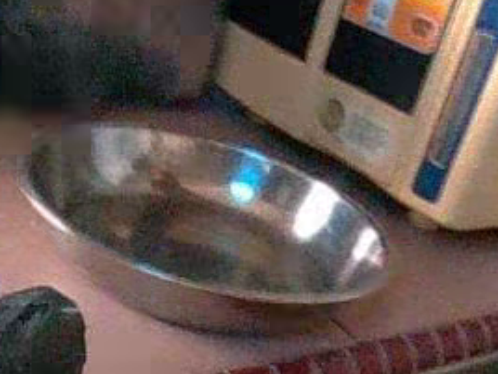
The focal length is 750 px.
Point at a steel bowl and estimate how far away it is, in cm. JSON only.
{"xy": [214, 237], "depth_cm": 35.9}
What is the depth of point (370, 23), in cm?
40.8
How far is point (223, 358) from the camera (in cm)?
27.8
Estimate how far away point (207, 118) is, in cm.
50.0
